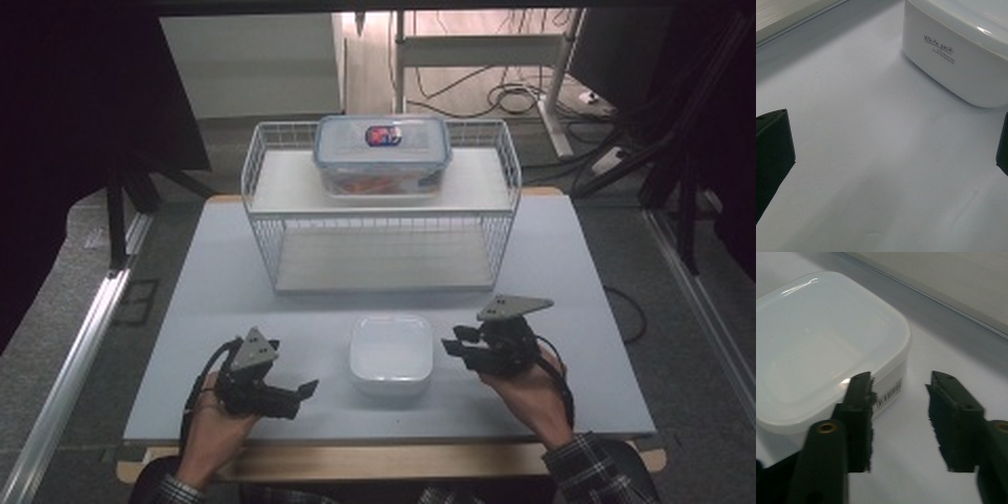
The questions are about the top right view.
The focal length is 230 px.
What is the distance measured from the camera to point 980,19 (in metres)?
0.130

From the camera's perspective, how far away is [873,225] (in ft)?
0.430

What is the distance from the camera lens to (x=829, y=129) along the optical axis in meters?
0.164

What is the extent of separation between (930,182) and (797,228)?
0.276 feet

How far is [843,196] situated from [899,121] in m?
0.066

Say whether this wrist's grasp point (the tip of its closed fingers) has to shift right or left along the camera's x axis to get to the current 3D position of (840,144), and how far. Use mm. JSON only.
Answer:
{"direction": "left", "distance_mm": 38}

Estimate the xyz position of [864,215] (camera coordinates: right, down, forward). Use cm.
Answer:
(-1.0, 5.3, 13.4)

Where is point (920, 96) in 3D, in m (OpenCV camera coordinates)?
(0.030, -0.024, 0.182)

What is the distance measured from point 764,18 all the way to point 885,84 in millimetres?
131

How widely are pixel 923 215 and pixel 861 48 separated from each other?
0.496ft

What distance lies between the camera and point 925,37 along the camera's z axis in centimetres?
16.5

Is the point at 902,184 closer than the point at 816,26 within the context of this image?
Yes

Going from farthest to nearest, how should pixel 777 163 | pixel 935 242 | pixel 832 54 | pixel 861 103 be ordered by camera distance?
pixel 832 54 → pixel 861 103 → pixel 935 242 → pixel 777 163

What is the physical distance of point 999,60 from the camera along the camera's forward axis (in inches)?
5.21

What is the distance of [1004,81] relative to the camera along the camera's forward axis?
0.476 ft

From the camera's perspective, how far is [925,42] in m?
0.169

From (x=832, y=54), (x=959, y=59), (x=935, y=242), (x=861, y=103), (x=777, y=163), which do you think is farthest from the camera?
(x=832, y=54)

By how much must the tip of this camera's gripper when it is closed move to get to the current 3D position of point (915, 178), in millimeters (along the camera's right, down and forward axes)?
(12, 32, 34)

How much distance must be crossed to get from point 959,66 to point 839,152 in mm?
102

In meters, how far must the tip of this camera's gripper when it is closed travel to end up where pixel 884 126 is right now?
0.055

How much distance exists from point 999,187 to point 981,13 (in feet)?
0.349

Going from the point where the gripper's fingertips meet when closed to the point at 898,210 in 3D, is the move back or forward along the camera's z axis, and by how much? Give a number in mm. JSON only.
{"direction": "forward", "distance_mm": 24}

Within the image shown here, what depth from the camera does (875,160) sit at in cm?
15.2

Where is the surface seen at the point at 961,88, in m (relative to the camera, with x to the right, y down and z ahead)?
(0.060, -0.028, 0.173)

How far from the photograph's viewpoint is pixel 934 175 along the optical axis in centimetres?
14.7

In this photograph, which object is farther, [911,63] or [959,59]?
[911,63]
